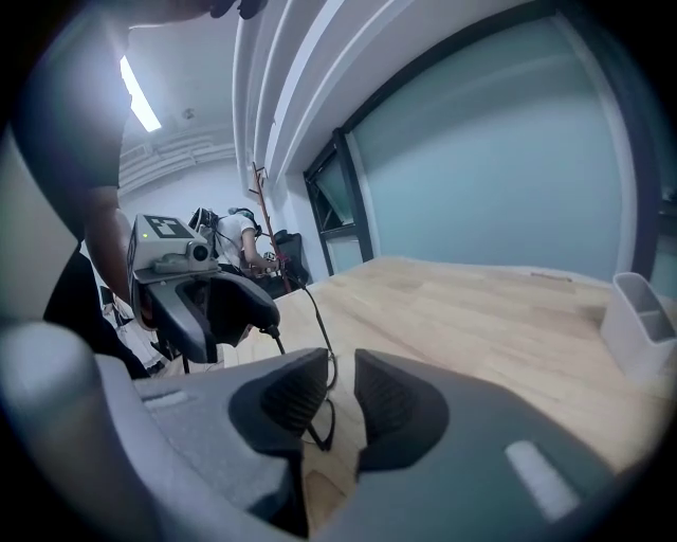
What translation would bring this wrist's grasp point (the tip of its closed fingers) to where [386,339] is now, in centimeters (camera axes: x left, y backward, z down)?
(-9.1, -15.5, 7.0)

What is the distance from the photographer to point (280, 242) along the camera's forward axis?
2069 mm

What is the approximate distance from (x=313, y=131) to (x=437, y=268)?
1447 millimetres

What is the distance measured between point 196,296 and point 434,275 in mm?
543

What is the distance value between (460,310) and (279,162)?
2.489 meters

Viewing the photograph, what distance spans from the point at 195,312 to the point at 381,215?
1.338 metres

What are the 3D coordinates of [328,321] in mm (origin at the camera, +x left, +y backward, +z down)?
(25, -365, 122)

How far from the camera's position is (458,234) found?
77.8cm

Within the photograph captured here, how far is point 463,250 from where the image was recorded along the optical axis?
0.777 metres

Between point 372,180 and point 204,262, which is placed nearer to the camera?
point 204,262

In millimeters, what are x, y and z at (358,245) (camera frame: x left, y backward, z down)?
(-200, -1664, -259)

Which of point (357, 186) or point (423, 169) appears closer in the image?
point (423, 169)

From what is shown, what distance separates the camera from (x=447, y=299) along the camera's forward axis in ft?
1.044

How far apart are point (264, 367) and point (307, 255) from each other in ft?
7.120

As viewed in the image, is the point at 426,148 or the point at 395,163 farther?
the point at 395,163

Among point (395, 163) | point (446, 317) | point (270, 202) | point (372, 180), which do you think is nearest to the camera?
point (446, 317)

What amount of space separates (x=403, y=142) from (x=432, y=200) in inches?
16.98

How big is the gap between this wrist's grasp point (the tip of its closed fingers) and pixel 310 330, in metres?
0.258

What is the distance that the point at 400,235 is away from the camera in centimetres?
116.4

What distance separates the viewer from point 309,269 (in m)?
2.220

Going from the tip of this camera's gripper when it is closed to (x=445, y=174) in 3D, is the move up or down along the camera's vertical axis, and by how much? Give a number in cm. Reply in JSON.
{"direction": "up", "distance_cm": 58.2}

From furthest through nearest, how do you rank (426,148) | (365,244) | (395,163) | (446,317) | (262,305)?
(365,244) → (395,163) → (426,148) → (446,317) → (262,305)

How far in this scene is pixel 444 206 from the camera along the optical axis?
78.9 centimetres

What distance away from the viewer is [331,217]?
7.157ft

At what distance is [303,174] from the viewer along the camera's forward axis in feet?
6.565

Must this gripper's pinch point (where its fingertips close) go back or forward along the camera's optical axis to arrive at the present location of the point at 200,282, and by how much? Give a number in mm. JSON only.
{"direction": "forward", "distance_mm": 36}

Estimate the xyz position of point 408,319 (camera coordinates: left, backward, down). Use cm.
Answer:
(-14.0, -29.7, 10.0)
